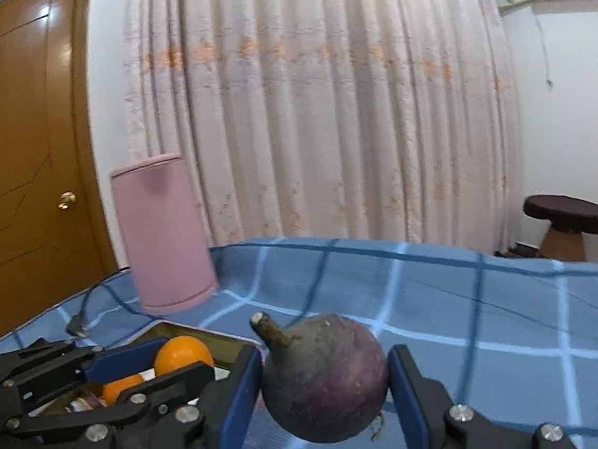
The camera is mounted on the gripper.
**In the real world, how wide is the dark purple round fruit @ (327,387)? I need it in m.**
0.044 meters.

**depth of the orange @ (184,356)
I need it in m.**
0.159 meters.

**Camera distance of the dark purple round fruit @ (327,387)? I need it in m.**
0.096 meters.

